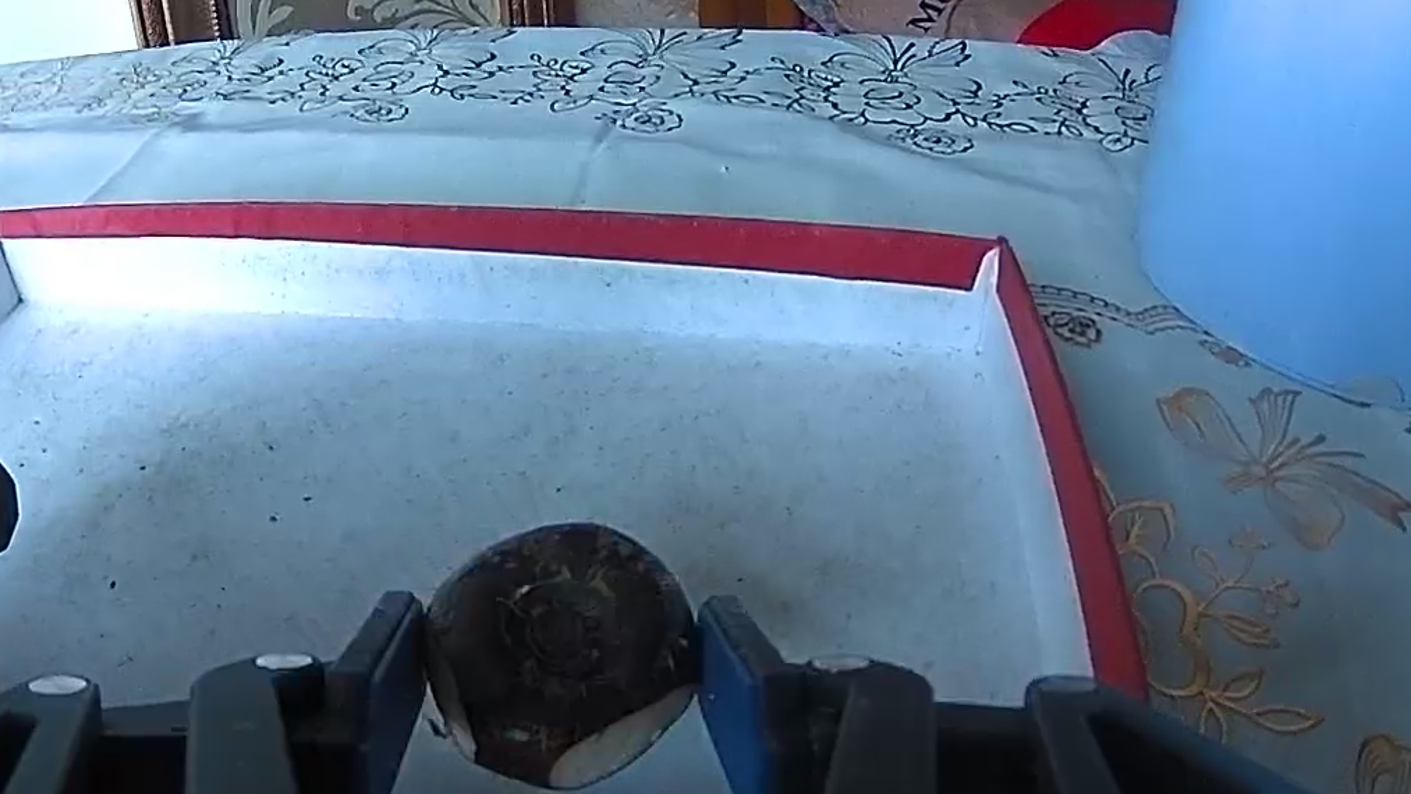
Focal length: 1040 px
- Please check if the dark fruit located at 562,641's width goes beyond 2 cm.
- Yes.
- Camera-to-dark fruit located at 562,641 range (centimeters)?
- 12.7 cm.
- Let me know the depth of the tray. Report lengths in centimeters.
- 26.3 cm.
